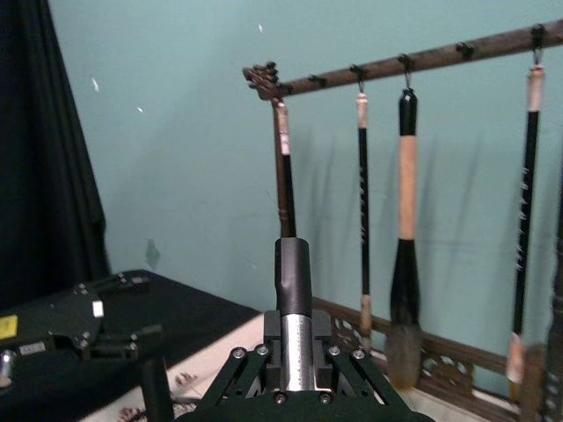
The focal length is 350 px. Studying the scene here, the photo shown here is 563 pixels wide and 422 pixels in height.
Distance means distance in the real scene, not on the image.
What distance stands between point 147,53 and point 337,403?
0.69 meters

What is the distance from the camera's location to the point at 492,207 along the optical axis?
0.34 m

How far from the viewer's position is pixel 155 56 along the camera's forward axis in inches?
24.78

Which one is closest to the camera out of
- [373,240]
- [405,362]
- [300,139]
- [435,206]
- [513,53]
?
[513,53]

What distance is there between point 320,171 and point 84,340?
32.2 centimetres

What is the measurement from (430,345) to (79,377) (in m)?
0.42

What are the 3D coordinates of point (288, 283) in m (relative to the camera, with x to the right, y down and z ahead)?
(0.004, 0.034, 0.162)

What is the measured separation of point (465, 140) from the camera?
1.127 feet

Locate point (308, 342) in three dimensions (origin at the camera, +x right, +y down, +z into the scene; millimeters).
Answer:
(12, 56, 147)

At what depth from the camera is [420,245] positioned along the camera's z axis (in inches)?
15.47

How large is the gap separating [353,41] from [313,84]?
12.8 centimetres

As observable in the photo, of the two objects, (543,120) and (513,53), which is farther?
(543,120)

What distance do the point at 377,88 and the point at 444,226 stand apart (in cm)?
17.0

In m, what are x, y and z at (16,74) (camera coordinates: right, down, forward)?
(-0.624, -0.325, 0.814)

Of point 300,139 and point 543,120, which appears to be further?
point 300,139

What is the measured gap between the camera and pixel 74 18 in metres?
0.80

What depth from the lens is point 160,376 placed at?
0.805 feet

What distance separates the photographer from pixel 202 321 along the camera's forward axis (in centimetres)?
55.6

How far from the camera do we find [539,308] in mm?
329

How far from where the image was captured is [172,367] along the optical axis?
44.8cm

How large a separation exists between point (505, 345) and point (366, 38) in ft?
1.18

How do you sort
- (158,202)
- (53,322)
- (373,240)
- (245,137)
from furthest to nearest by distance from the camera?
(158,202) → (245,137) → (373,240) → (53,322)

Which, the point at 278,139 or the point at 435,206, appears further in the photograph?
the point at 435,206
